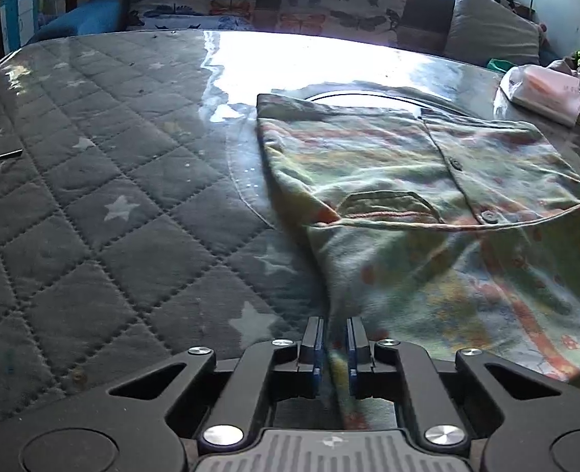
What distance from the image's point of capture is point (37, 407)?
0.129 m

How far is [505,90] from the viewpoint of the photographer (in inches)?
19.46

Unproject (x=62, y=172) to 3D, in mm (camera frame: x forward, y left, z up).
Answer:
(249, 175, 47)

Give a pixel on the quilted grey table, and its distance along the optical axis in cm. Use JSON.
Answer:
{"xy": [77, 207], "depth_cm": 22.4}

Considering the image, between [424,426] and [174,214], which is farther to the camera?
[174,214]

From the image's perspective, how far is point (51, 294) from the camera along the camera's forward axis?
175 mm

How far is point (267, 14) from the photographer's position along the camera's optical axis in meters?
1.608

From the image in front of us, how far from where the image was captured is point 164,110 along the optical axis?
32.7 centimetres

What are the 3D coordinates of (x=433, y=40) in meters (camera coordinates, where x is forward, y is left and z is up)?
(1.740, -0.740, 1.054)

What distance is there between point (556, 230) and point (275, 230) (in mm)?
187

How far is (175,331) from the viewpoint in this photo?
172 millimetres

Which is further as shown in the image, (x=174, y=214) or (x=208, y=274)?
(x=174, y=214)

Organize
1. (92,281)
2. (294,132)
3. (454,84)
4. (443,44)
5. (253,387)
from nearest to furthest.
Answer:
(253,387) < (92,281) < (294,132) < (454,84) < (443,44)

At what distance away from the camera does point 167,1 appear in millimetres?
1423

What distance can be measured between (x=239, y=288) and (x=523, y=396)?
0.488 feet

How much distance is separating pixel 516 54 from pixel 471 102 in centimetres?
172.9

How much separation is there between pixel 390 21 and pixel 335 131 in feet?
5.441

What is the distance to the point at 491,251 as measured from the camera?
0.671 feet
